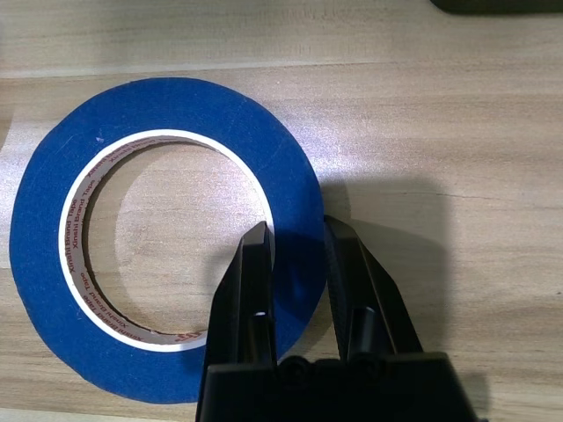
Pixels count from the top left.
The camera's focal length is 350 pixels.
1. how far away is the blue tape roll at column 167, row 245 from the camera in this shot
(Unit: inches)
6.3 in
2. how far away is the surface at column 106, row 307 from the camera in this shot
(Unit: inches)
5.7 in
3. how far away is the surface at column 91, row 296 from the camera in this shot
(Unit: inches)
5.6 in
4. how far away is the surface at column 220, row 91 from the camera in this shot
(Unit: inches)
5.9 in
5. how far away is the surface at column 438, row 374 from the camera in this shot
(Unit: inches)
2.5 in
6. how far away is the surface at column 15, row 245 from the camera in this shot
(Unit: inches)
5.8 in
